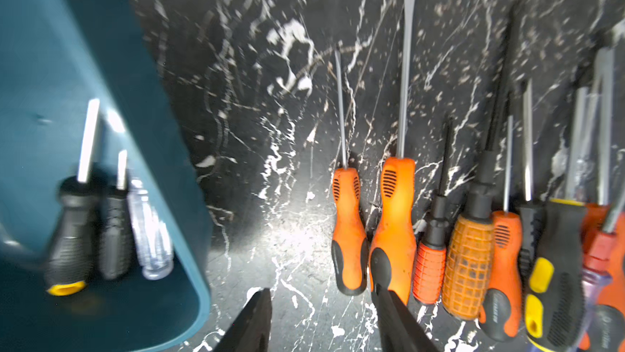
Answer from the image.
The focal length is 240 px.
<question>How big is the gap between the gripper tips and the orange screwdriver at (x=501, y=308)?</question>
<answer>136 millimeters</answer>
<question>Along the direction of approach, how far does the black-handled screwdriver at (x=71, y=247) lie ahead of the tips?</question>
<answer>51 millimeters</answer>
<question>How much lateral travel brings the tool tip in line with the black-handled screwdriver at (x=71, y=247)?</question>
<answer>left by 163 millimeters</answer>
